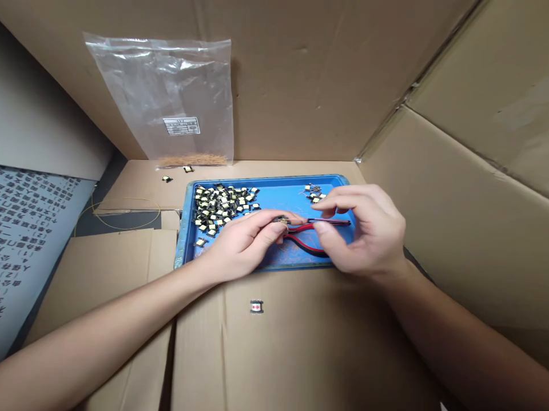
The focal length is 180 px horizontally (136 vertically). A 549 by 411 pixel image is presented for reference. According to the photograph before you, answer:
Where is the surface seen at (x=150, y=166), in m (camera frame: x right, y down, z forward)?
(-0.294, -0.125, 0.399)

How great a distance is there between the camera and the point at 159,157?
0.386m

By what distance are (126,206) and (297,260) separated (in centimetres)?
35.7

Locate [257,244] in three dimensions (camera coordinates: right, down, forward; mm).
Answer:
(-20, 60, 211)

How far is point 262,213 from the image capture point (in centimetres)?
21.5

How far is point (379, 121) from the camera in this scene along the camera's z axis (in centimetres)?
38.4

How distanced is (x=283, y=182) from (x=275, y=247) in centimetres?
17.7

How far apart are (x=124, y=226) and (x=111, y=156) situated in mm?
282

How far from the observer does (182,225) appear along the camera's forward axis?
11.30 inches

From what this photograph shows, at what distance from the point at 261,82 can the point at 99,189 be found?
1.393ft

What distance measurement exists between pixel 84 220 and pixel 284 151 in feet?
1.489

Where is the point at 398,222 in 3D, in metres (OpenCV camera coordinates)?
(0.109, 0.021, 0.180)

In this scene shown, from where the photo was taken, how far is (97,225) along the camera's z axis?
11.67 inches

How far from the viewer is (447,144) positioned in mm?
285

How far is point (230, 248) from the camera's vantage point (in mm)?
202

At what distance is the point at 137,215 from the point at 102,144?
0.268 metres

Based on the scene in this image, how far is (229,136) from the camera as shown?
36.2 centimetres

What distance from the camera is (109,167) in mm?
392
